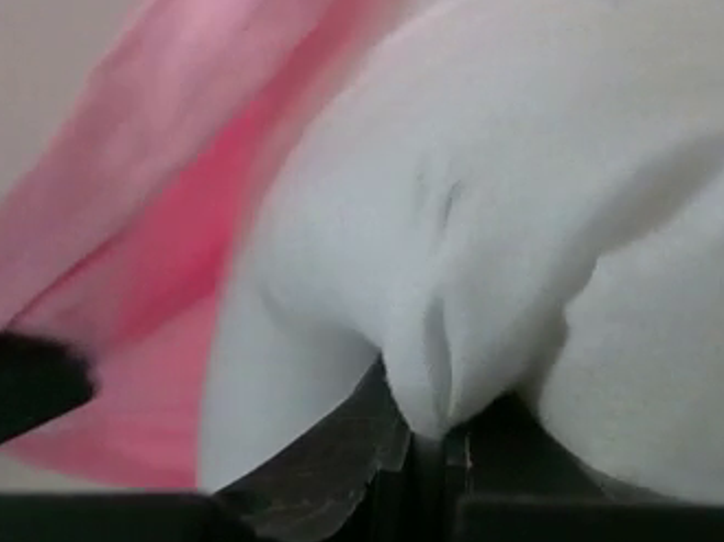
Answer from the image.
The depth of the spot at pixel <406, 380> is 104 mm.
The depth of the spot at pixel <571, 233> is 102 mm.
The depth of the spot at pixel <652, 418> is 99 mm.
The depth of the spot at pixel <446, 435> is 96 mm.
